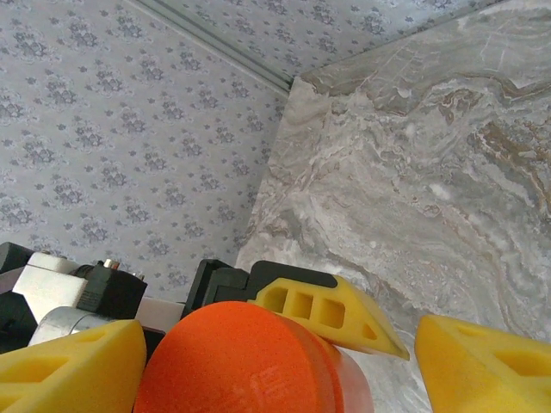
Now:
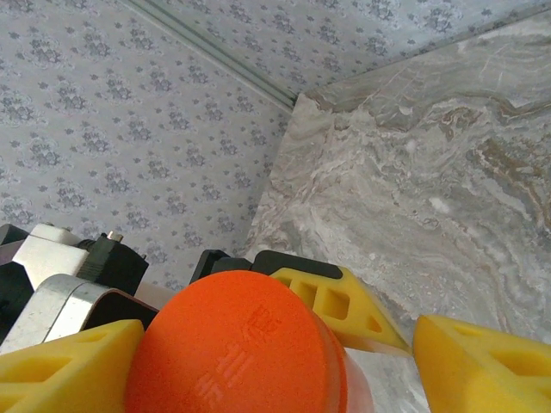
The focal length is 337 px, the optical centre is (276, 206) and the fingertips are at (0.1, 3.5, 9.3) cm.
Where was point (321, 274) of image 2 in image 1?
[317, 283]
